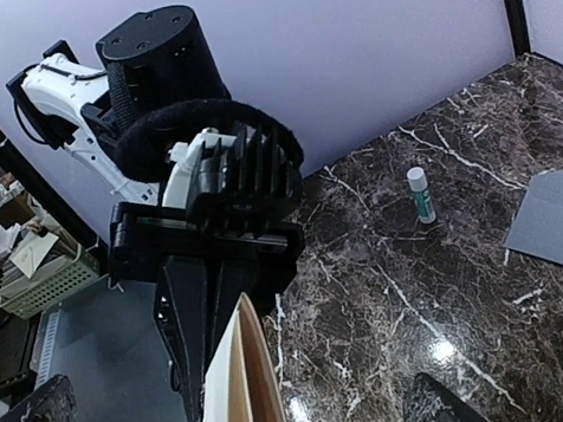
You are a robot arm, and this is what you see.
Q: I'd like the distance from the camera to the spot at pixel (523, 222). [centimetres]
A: ~47.8 cm.
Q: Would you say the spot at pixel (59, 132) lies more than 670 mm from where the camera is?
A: No.
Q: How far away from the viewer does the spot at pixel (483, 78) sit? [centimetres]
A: ~71.8 cm.
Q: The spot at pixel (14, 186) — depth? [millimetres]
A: ~1030 mm.
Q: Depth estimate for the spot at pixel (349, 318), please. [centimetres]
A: ~50.6 cm.
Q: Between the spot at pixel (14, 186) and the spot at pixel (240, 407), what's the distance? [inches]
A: ~47.9 in.
